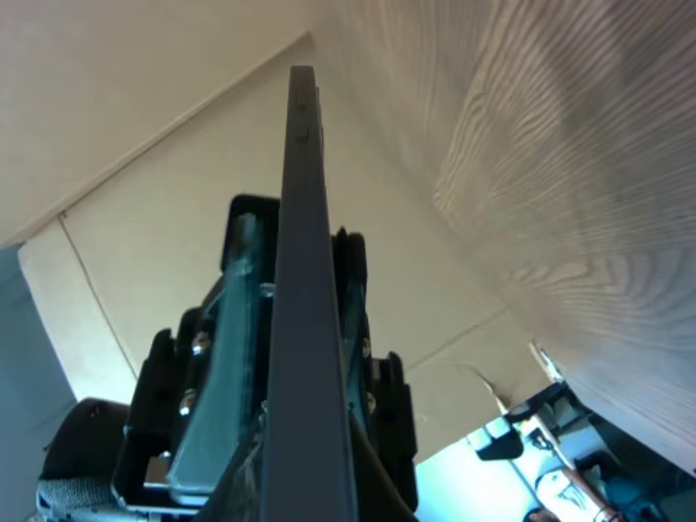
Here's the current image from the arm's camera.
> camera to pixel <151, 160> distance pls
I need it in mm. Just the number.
997
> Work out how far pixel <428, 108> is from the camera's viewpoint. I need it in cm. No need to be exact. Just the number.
45
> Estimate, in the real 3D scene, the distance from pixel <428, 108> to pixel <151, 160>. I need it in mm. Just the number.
745
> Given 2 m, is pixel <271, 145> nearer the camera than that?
Yes.
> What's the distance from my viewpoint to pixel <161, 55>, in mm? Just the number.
699
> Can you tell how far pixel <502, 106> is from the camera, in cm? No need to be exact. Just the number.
32
